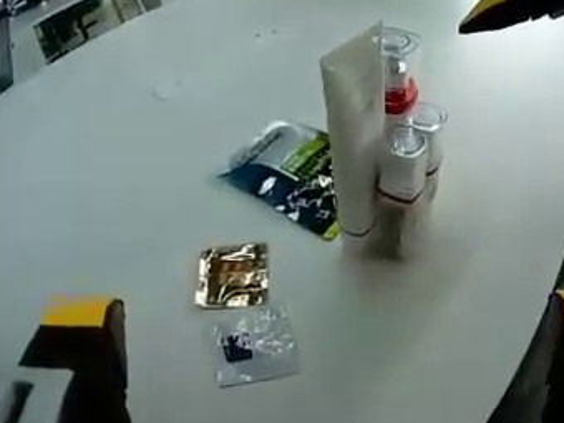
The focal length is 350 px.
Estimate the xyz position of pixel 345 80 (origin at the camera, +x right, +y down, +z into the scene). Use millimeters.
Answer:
(32, -67, 168)

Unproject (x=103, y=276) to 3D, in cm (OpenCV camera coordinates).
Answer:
(-18.3, 7.3, 32.3)

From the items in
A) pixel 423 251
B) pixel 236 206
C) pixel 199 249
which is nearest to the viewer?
pixel 423 251

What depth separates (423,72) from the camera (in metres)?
0.460

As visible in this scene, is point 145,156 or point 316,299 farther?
point 145,156

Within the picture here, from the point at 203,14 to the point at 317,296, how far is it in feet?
2.666

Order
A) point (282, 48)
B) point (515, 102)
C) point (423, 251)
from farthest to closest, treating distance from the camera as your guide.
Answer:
1. point (282, 48)
2. point (515, 102)
3. point (423, 251)

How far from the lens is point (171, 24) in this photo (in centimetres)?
78.5

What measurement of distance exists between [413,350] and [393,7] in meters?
0.710

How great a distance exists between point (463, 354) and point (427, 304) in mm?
52

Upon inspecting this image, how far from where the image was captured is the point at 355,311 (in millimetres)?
265

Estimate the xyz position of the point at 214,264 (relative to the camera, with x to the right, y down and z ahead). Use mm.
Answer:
(-61, 49, 314)

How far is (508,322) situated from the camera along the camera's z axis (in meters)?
0.225

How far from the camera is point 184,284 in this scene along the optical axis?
12.04 inches

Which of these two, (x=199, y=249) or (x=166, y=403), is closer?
(x=166, y=403)

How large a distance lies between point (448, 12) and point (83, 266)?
0.806m

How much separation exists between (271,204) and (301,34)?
1.389 feet

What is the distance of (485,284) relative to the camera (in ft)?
0.822

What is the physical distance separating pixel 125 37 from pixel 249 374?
895 mm

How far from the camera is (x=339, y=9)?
67.6 cm

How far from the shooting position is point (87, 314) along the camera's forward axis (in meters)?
0.089

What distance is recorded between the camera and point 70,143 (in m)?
0.492

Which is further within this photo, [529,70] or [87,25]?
[87,25]
